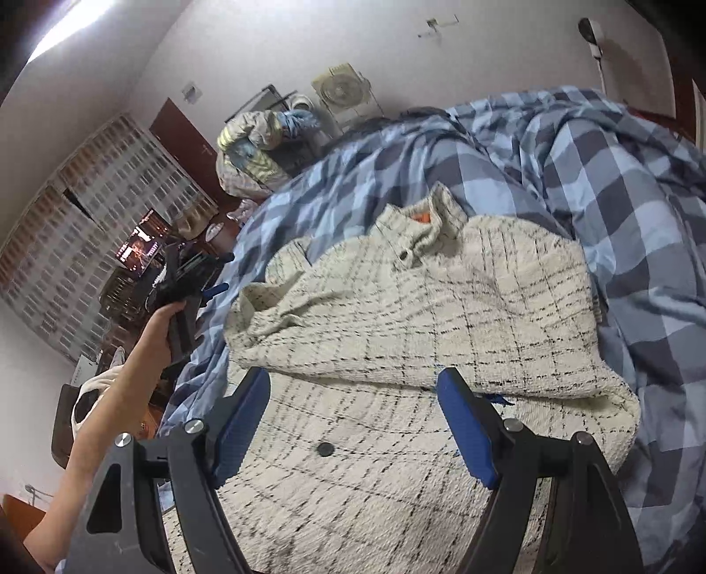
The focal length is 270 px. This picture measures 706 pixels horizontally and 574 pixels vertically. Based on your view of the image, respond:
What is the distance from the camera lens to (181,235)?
309.9 cm

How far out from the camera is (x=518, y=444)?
0.210 ft

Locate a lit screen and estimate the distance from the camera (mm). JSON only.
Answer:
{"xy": [141, 252], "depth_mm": 1803}

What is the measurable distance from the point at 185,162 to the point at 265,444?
13.584 feet

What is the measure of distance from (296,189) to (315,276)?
1.598 ft

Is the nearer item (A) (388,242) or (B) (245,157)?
(A) (388,242)

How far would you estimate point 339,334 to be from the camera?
0.306 meters

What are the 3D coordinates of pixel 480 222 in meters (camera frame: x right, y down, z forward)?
(0.184, -0.112, 0.356)

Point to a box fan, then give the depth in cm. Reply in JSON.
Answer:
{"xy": [340, 93], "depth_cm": 165.5}

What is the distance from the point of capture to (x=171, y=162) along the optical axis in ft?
9.312

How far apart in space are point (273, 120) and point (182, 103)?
6.569ft

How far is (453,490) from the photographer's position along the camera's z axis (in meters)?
0.129

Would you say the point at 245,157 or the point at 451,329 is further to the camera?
the point at 245,157

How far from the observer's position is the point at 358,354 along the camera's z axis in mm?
270

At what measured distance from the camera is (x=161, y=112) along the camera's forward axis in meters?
2.185

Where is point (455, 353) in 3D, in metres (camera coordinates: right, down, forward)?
(0.091, 0.049, 0.228)

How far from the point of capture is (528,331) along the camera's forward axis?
0.664ft

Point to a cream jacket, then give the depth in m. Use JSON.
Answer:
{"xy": [441, 318], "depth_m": 0.264}

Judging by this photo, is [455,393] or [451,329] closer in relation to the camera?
[455,393]

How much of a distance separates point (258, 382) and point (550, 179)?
588mm
